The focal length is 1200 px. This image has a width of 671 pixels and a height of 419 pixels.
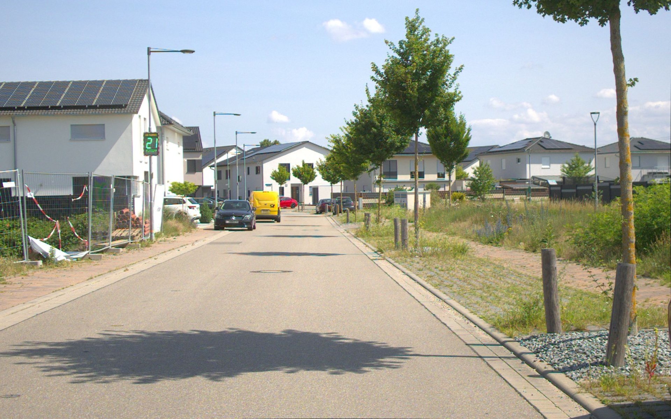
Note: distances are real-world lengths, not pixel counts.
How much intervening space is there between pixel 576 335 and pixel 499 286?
6138 mm

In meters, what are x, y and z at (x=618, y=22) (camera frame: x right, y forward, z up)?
(2.46, 10.36, 1.57)

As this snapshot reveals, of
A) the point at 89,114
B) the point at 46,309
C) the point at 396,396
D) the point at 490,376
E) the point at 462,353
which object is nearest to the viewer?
the point at 396,396

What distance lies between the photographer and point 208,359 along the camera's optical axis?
1064cm

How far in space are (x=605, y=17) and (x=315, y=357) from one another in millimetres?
3911

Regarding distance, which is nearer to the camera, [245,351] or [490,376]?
[490,376]

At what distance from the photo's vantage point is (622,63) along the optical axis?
10.3m

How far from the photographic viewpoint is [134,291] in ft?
59.8

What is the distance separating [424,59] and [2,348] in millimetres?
20273

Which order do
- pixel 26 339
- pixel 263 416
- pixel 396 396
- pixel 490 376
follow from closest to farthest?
pixel 263 416 → pixel 396 396 → pixel 490 376 → pixel 26 339

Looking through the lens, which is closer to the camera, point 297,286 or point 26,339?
point 26,339

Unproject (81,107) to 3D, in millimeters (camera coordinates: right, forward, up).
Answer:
(-12039, 57394, 4678)

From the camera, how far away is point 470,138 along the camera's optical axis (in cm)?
5933

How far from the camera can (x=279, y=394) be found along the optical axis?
8923 mm

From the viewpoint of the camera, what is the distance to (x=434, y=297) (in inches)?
678

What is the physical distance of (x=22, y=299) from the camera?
16449mm

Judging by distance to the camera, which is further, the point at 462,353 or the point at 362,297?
the point at 362,297

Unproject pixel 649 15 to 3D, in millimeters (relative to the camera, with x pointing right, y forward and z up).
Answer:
(2695, 10190, 1603)

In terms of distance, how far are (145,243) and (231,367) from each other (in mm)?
24641

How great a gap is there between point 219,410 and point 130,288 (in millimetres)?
10888

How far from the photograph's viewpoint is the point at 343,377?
965cm

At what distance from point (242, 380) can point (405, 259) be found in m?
17.9

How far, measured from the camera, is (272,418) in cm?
788
